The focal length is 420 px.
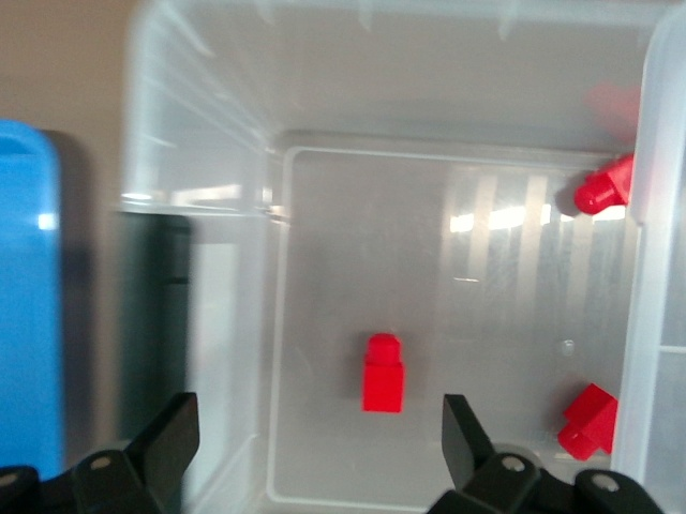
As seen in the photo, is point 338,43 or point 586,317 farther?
point 586,317

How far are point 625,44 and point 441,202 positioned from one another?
6.53 inches

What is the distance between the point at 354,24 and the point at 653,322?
21.0 cm

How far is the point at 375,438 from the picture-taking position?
1.177ft

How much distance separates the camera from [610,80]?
22.8cm

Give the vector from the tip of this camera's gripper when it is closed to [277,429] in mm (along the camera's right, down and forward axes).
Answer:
(-50, 84, 196)

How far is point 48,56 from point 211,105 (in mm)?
223

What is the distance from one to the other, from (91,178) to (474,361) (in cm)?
35.9

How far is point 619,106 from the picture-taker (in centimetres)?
26.1

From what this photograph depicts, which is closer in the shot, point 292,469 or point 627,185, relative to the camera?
point 627,185

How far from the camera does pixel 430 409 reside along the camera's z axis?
35.6 cm

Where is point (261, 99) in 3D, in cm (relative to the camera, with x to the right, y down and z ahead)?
(-5.5, -10.5, 26.8)

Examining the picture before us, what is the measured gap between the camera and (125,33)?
340mm

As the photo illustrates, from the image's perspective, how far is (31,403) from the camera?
36.3 cm

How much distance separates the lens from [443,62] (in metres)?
0.217

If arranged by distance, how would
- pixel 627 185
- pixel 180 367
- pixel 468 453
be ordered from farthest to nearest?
pixel 627 185
pixel 180 367
pixel 468 453

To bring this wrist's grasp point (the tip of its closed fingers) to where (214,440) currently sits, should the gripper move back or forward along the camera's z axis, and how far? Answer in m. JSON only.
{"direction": "forward", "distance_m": 0.114}

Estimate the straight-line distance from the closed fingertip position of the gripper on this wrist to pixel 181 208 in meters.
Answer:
0.125

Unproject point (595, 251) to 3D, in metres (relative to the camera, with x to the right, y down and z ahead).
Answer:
(0.206, -0.009, 0.340)

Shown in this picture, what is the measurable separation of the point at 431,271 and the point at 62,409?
1.128ft

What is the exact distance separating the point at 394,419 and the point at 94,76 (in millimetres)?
384

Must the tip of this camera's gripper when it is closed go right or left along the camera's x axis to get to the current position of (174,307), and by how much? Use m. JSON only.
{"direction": "left", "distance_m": 0.067}

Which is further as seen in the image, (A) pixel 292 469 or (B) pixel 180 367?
(A) pixel 292 469

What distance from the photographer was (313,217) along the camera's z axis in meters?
0.345

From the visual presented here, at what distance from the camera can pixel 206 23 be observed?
18.2cm

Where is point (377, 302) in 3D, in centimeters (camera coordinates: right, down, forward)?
(2.6, 3.4, 35.0)

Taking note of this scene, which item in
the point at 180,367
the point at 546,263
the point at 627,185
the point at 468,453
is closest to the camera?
the point at 468,453
